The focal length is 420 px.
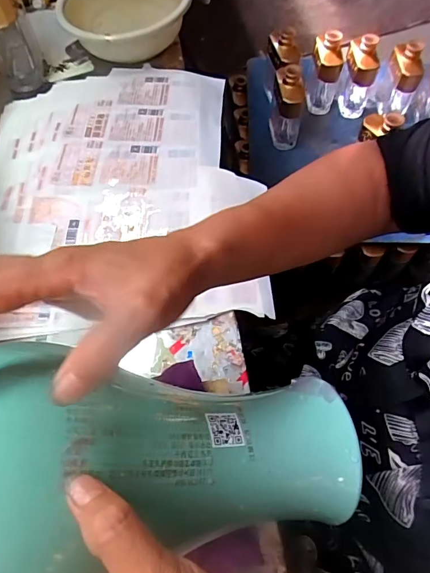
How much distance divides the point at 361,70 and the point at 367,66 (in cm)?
2.7

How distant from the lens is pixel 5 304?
202 mm

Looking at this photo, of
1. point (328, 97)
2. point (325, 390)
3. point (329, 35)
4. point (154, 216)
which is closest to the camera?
point (325, 390)

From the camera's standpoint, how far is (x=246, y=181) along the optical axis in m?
0.532

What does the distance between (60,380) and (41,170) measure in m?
0.415

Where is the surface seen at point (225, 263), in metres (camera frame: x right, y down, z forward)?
(0.007, -0.015, 0.273)

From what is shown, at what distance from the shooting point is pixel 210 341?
0.428 meters

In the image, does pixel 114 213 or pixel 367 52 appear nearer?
pixel 114 213

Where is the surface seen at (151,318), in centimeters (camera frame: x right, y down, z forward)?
(-3.1, 1.6, 20.5)

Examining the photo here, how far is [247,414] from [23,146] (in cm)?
46.8

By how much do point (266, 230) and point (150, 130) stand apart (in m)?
0.343

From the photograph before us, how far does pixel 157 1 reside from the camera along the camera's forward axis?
0.668 m

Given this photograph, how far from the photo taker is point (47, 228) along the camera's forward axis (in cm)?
50.1

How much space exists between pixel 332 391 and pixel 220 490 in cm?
10.3

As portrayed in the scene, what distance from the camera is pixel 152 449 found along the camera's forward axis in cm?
22.9

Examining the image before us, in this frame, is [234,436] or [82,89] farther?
[82,89]

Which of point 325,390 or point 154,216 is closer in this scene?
point 325,390

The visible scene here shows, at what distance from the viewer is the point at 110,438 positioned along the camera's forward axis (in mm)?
216

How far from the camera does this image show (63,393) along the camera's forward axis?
0.644 feet

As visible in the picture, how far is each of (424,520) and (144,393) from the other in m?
0.234

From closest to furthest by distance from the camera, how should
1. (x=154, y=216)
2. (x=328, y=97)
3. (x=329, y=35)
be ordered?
1. (x=154, y=216)
2. (x=329, y=35)
3. (x=328, y=97)

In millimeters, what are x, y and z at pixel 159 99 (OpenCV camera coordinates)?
(-77, -261, 592)

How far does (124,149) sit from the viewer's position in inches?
21.56
